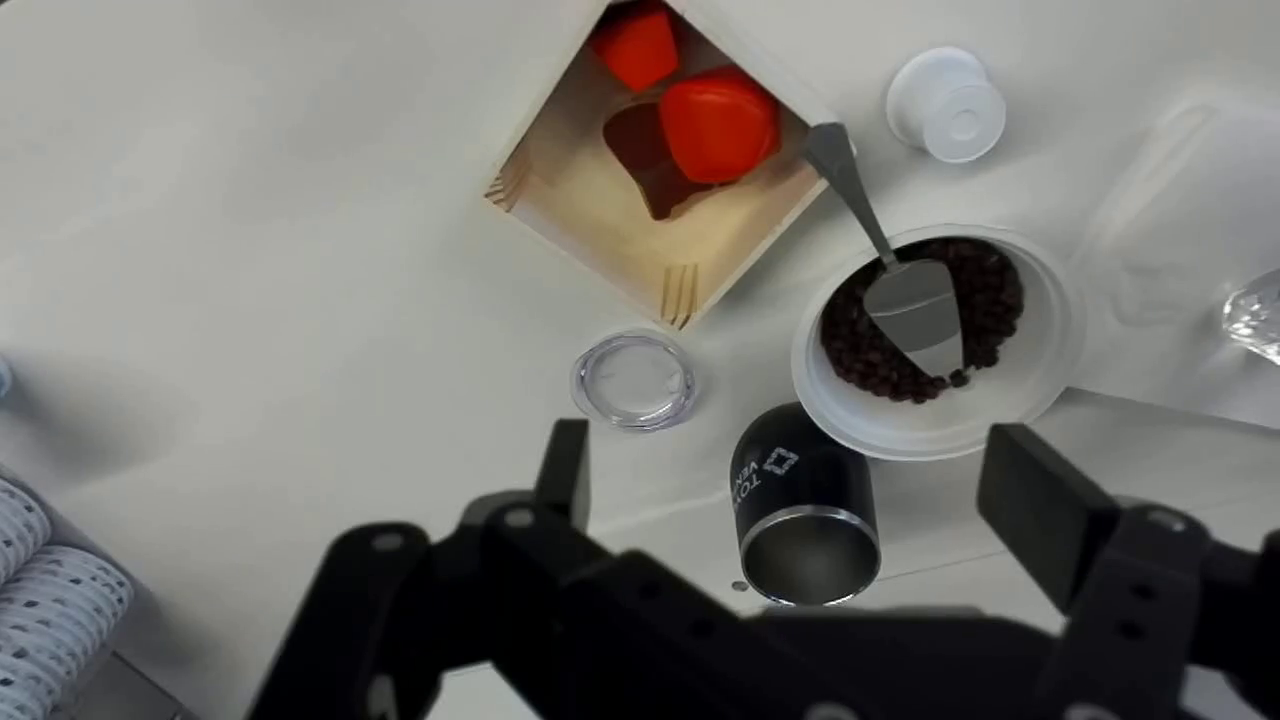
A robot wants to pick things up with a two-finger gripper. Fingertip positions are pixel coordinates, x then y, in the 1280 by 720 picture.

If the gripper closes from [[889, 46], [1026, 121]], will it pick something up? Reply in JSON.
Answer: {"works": true}

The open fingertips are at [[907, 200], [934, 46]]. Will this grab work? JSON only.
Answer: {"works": false, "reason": "blocked"}

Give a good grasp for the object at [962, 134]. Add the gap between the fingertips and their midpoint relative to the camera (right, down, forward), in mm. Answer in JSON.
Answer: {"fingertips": [[887, 155], [995, 53]], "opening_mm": 65, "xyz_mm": [147, -128, 366]}

